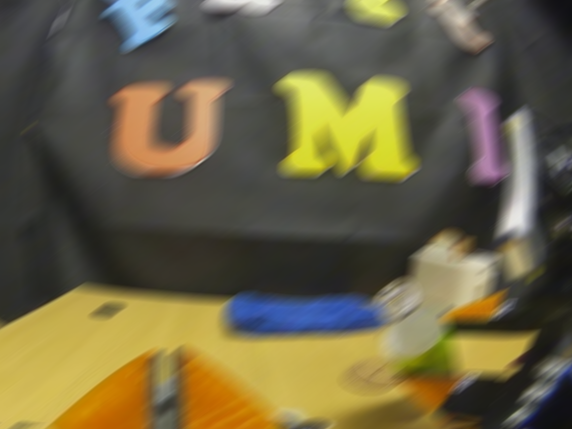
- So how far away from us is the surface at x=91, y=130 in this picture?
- 0.671m
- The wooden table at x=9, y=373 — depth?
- 0.197m
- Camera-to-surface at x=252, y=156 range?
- 0.707m
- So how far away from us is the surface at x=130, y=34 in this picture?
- 0.734m
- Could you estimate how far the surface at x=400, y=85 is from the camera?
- 0.742m
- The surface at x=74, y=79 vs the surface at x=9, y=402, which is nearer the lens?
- the surface at x=9, y=402
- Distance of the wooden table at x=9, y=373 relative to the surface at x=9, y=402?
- 0.067m
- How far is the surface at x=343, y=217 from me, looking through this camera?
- 0.701m
